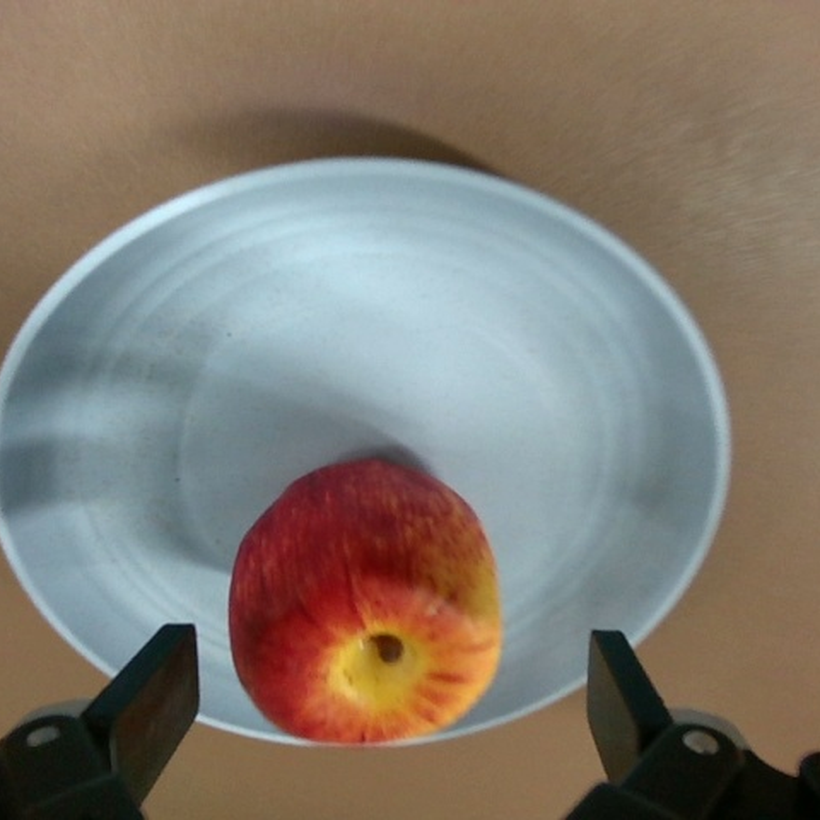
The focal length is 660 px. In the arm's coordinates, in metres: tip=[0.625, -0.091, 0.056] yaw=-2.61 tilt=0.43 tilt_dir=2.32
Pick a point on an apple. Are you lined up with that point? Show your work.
Apple: pixel (368, 622)
Spot straight below the gripper: (394, 668)
Error right in the image ≈ -0.005 m
Error up in the image ≈ 0.021 m
Image right, in the arm's axes = (cos(yaw), sin(yaw)) = (cos(-2.61), sin(-2.61)) = (-0.862, -0.507)
Image up, in the arm's axes = (-sin(yaw), cos(yaw)) = (0.507, -0.862)
Move = error right × image right + error up × image up = -0.005 × (-0.862, -0.507) + 0.021 × (0.507, -0.862) = (0.015, -0.016) m
New position = tip + move = (0.625, -0.091) + (0.015, -0.016) = (0.640, -0.107) m
Distance to move = √(0.015² + (-0.016)²) = 0.022 m
Lined up (within 0.02 m)? 0.022 ≥ 0.02, so no
